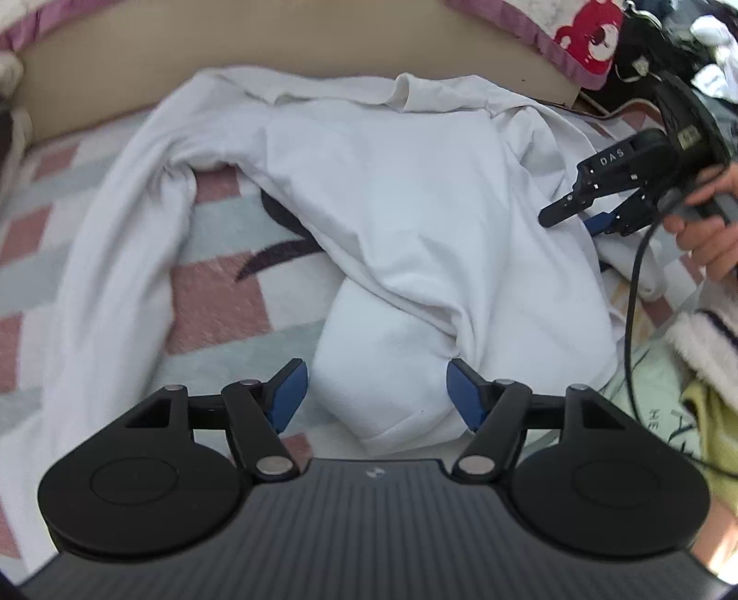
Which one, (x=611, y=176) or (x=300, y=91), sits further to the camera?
(x=300, y=91)

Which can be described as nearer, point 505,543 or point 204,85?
point 505,543

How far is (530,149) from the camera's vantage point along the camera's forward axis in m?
0.344

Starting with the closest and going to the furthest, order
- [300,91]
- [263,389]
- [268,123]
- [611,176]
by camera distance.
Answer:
[263,389], [611,176], [268,123], [300,91]

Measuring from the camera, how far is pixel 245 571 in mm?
35

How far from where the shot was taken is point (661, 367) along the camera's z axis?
0.221 meters

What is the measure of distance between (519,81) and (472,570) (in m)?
0.741

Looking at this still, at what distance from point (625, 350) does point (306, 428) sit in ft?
0.846

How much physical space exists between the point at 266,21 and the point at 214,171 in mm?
239

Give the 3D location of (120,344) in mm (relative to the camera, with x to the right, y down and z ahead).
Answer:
(-148, 32, 159)

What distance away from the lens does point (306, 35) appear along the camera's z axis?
0.362 metres

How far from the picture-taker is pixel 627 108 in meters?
0.625

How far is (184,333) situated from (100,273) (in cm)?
8.6

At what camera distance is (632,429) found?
62 millimetres

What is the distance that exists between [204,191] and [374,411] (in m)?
0.226

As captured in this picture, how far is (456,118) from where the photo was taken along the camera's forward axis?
0.374 metres

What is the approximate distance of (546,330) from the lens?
21.0 cm

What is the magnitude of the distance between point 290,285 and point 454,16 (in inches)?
19.31

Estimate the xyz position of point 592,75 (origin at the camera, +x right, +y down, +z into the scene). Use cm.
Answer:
(49.0, -48.0, 54.1)

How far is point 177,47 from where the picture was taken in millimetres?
297

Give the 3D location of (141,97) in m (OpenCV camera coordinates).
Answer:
(-0.309, -0.255, 0.324)

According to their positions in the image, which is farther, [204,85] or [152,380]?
[204,85]

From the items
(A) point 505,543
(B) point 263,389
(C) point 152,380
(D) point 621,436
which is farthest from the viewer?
(C) point 152,380
